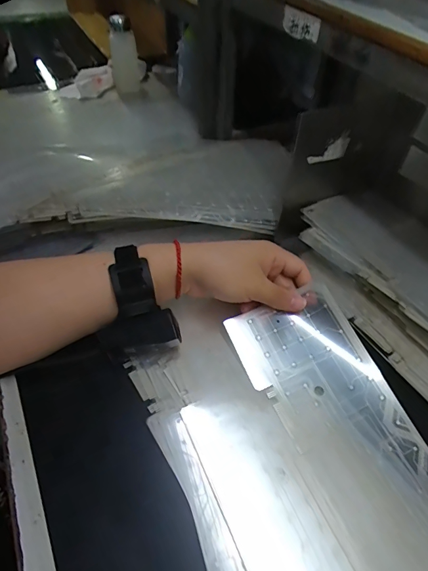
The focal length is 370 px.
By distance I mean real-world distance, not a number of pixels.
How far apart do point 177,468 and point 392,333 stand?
25.2cm

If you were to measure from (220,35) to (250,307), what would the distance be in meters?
0.401

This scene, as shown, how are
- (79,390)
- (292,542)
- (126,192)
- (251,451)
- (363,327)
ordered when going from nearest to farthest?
(292,542), (251,451), (79,390), (363,327), (126,192)

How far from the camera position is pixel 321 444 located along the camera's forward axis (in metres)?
0.313

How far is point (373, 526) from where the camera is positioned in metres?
0.277

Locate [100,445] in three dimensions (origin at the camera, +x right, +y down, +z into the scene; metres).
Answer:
(-0.097, 0.137, 0.315)

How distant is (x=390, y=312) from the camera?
1.283ft

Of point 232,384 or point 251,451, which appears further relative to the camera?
point 232,384

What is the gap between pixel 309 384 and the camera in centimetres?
34.5

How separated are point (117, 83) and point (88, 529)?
32.73 inches

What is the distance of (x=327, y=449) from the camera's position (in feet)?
1.019

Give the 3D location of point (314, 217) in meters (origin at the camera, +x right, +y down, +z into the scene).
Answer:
(0.123, -0.083, 0.450)

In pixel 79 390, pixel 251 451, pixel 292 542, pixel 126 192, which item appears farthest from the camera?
pixel 126 192

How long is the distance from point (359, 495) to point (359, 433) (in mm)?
50

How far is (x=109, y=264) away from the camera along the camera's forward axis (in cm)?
34.5

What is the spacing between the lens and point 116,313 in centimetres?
35.7

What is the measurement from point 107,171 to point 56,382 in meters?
0.271

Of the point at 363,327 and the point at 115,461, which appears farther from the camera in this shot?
the point at 363,327

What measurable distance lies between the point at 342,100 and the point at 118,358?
1.149 feet

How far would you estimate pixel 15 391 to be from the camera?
34.0 centimetres

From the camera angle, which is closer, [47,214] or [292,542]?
[292,542]

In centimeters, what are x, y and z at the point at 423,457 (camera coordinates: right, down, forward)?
(17.6, 14.4, 31.1)

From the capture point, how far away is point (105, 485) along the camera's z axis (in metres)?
0.299
